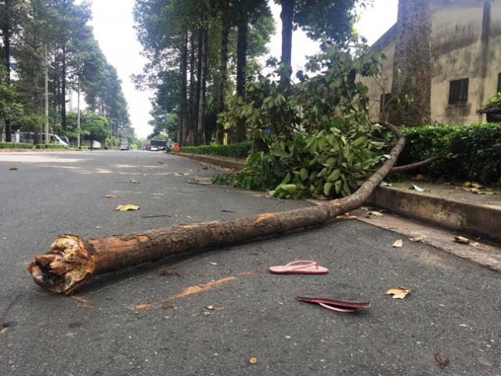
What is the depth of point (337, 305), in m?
1.948
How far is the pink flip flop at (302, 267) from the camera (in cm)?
249.6
